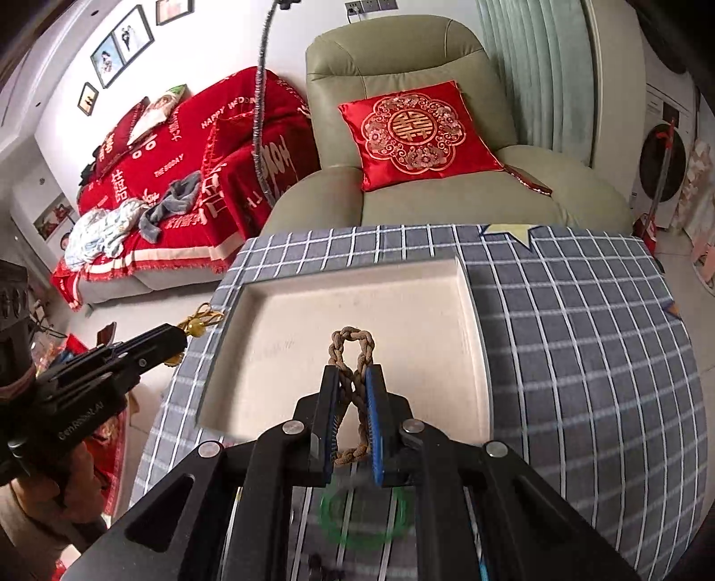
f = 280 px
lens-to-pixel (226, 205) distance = 78 centimeters
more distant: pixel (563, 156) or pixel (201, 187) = Pixel (201, 187)
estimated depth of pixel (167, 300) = 146 centimeters
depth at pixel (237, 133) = 84 centimeters
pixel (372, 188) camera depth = 73 centimeters
